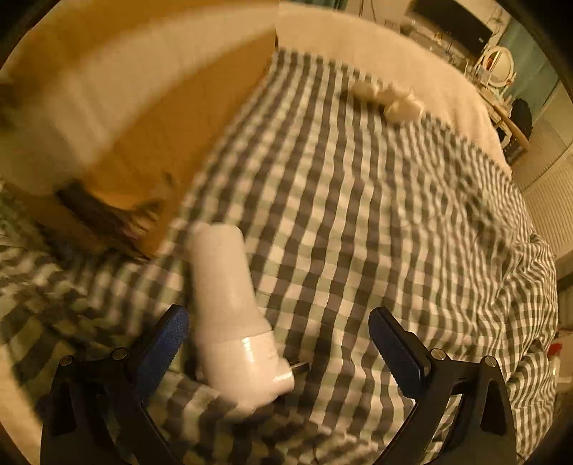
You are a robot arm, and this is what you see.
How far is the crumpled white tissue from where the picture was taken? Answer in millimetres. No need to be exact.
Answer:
191 millimetres
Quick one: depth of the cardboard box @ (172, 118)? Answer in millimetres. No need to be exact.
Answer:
87 millimetres
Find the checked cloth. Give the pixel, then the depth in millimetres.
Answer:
(358, 233), 157 millimetres
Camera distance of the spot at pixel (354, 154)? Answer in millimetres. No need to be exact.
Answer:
189 millimetres
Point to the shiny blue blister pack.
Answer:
The camera can't see the shiny blue blister pack from here.
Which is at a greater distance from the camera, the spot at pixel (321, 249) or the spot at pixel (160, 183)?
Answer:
The spot at pixel (321, 249)
